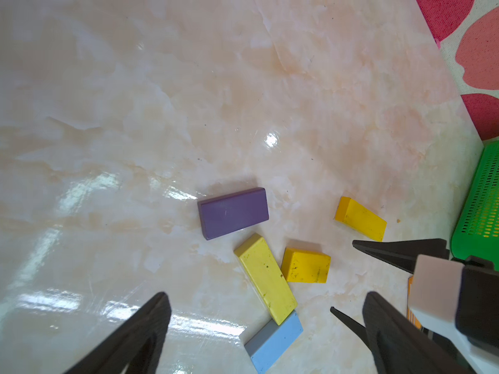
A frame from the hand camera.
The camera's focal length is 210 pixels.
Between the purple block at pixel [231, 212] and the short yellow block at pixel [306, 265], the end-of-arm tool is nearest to the purple block.
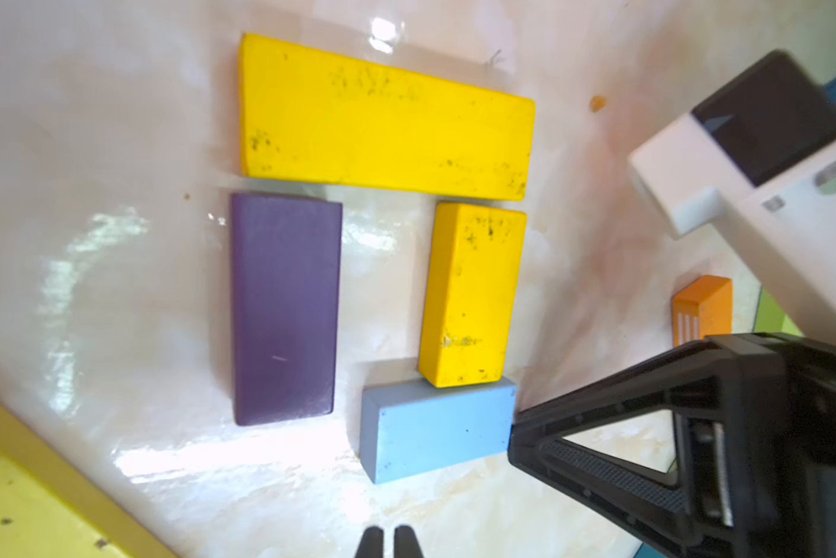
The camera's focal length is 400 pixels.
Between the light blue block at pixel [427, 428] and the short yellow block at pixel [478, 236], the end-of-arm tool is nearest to the light blue block.
